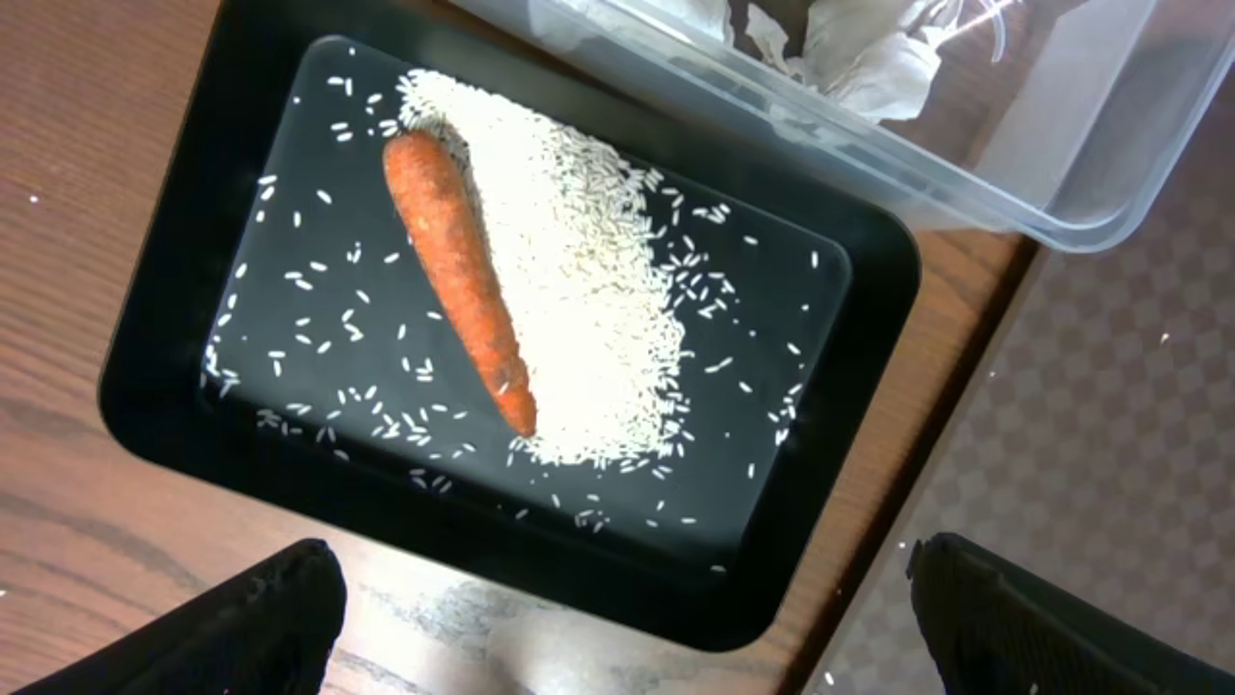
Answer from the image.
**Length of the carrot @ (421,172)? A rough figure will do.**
13 cm.

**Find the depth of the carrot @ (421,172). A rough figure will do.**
24 cm.

